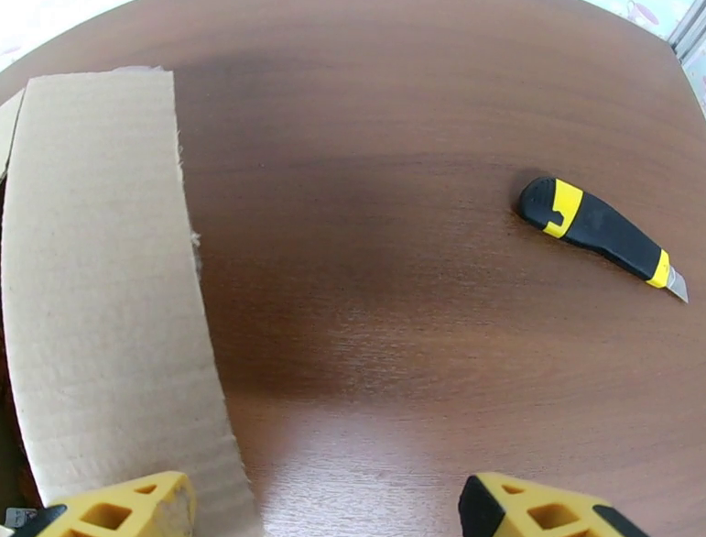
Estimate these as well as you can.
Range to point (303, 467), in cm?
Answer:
Depth: 21.0 centimeters.
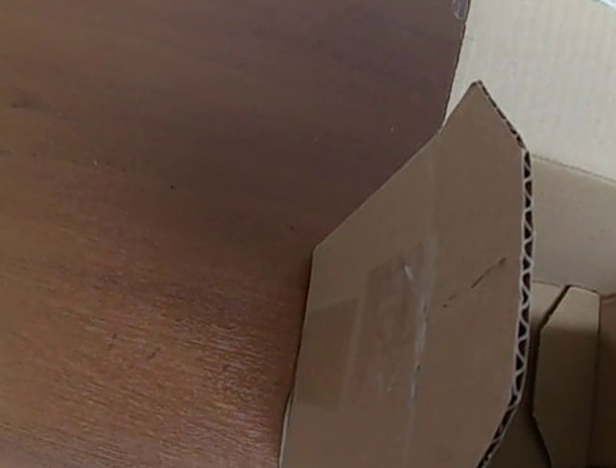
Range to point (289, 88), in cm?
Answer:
Depth: 37.9 centimeters.
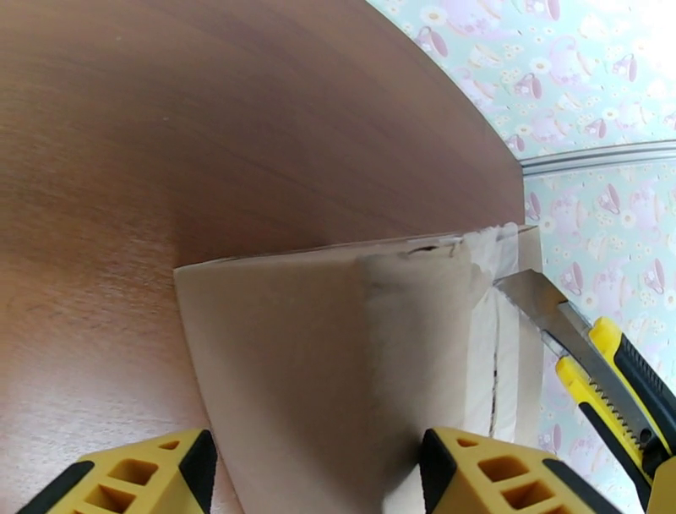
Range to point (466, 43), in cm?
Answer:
Depth: 40.9 centimeters.
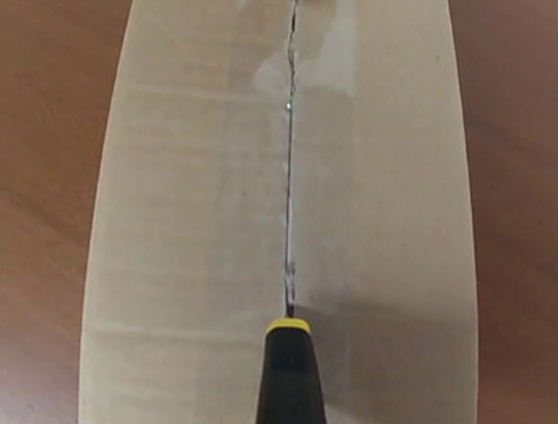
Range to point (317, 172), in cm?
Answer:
Depth: 19.5 centimeters.
